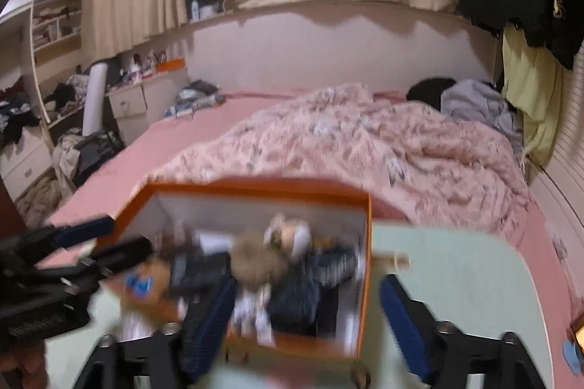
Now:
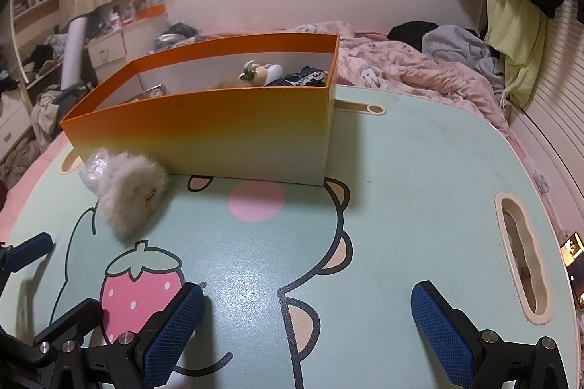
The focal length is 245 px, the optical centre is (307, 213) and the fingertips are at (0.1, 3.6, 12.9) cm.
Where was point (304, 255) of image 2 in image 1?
out of view
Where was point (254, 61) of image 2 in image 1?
[280, 218]
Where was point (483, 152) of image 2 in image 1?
[501, 298]
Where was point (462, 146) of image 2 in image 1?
[482, 297]
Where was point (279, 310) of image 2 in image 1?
out of view
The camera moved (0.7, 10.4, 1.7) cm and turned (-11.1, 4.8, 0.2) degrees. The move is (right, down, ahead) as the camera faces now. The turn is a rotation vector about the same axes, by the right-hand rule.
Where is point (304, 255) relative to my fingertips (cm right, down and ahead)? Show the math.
Match in image 1: out of view, so can't triangulate
Depth ≈ 12.8 cm
Right of the camera = (x − centre x) × depth ÷ focal length = (304 − 307) × 12.8 ÷ 245 = -0.2 cm
Down from the camera = (y − centre y) × depth ÷ focal length = (255 − 213) × 12.8 ÷ 245 = 2.2 cm
From the fingertips = (right, down, depth) − fingertips = (-0.2, 2.2, 12.8) − (0.1, 3.6, 12.9) = (-0.3, -1.4, -0.1) cm
Between the fingers? maybe
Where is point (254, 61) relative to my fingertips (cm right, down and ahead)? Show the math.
Match in image 1: (280, 218)
Lens distortion: too large to triangulate
Depth ≈ 19.9 cm
Right of the camera ≈ -5.1 cm
Down from the camera ≈ -14.7 cm
From the fingertips = (right, down, depth) − fingertips = (-5.1, -14.7, 19.9) − (0.1, 3.6, 12.9) = (-5.2, -18.3, 7.0) cm
Between the fingers? no
